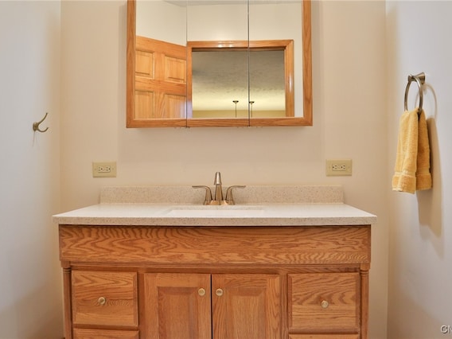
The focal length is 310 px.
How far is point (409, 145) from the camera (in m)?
1.155
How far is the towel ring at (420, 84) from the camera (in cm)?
121.4
